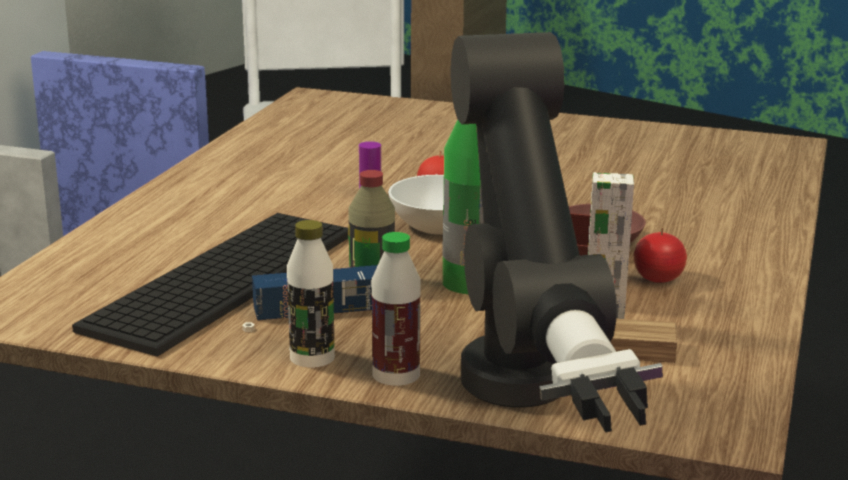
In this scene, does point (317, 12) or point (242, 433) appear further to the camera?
point (317, 12)

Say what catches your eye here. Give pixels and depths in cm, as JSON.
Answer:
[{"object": "keyboard", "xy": [200, 288], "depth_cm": 167.5}, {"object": "box", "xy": [612, 227], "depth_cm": 155.9}]

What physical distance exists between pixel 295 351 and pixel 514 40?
1.423ft

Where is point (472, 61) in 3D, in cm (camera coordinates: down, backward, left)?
(-18.8, -138.2, -5.1)

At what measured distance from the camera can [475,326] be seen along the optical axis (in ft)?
5.305

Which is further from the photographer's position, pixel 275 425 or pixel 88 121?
pixel 88 121

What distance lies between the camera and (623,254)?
1570 mm

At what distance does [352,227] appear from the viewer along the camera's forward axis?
168.4cm

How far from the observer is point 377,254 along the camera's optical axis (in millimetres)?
1686

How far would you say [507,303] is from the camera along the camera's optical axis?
1318 mm

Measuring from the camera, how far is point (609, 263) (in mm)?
1577

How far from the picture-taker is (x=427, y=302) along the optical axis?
1.681 meters

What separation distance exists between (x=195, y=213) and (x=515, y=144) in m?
0.745

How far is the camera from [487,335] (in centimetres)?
144.9

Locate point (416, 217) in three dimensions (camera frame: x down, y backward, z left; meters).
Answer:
(-0.032, -1.857, 0.011)

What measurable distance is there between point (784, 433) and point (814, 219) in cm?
65.9

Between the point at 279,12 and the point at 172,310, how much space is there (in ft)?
6.317

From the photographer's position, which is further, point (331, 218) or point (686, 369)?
point (331, 218)
